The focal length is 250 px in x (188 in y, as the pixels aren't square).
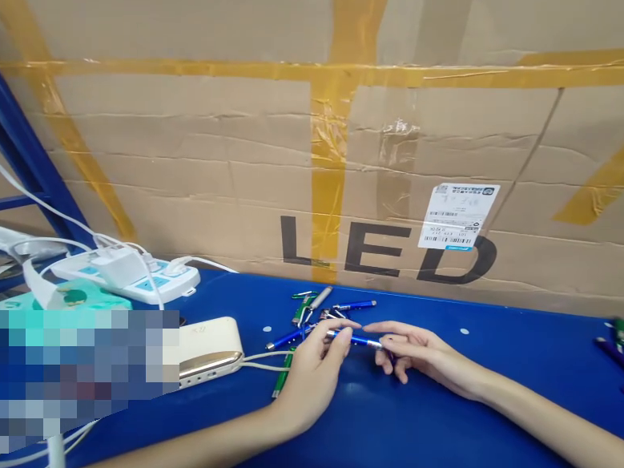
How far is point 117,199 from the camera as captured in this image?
1.509ft

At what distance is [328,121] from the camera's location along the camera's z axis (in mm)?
296

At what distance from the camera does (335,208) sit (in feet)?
1.21

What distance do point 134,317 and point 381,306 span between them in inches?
13.21

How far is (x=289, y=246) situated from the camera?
1.435 ft

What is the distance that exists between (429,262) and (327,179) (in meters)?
0.23

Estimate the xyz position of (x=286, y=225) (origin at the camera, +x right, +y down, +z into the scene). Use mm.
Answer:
(-39, -18, 412)

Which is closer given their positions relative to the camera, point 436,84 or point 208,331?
point 436,84

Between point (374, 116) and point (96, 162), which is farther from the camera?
point (96, 162)

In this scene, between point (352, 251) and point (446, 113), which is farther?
point (352, 251)

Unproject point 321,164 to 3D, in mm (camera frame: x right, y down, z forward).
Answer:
(14, -120, 331)

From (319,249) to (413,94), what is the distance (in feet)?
0.98

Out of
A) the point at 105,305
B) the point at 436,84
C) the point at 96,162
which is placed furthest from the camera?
the point at 96,162

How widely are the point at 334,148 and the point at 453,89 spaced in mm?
145

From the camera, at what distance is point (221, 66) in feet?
0.98

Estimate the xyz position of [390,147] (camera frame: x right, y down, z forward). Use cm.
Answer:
(9.4, -13.6, 29.5)

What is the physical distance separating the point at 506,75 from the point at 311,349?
1.326 feet

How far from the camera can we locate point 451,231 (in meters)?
0.34

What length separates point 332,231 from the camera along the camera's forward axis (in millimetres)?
396

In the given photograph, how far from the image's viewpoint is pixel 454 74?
245mm

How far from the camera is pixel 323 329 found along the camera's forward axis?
0.27 m

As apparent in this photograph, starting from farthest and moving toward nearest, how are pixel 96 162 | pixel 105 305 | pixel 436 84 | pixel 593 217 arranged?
pixel 96 162, pixel 105 305, pixel 593 217, pixel 436 84

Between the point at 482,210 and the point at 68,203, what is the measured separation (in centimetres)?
66.0
